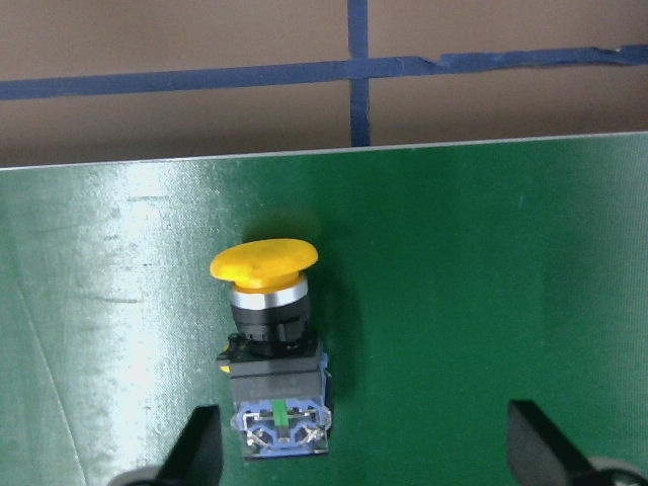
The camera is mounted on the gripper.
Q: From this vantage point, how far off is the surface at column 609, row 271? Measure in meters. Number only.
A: 0.19
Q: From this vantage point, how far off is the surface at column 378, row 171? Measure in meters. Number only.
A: 0.18
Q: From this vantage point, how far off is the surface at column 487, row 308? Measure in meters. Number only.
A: 0.19
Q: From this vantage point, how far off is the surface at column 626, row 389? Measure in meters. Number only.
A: 0.19
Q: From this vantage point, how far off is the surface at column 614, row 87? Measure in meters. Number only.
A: 0.24
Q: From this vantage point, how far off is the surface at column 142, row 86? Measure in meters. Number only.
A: 0.25
